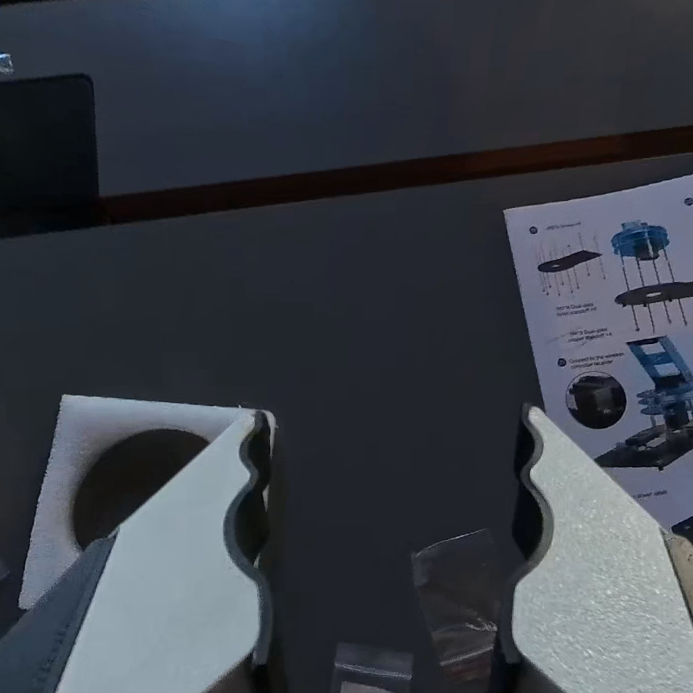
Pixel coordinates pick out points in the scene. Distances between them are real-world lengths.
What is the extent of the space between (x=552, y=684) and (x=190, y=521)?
0.06m

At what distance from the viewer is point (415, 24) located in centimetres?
42.8

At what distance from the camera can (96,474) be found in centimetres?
31.2

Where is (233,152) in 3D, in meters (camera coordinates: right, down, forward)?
(-0.070, -0.117, 0.395)

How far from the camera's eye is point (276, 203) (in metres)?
0.40

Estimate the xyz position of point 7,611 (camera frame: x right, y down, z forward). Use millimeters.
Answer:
(-181, 144, 285)

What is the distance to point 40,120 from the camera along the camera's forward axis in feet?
1.35

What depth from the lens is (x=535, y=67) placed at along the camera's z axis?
0.41m

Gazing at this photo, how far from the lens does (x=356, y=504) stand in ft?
0.97

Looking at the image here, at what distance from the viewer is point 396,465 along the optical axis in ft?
0.99

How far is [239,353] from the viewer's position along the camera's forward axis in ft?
1.10

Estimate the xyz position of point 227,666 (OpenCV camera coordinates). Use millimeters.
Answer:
(-15, 41, 64)

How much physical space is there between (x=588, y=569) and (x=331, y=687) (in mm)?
235

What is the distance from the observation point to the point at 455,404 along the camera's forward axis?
0.31 m
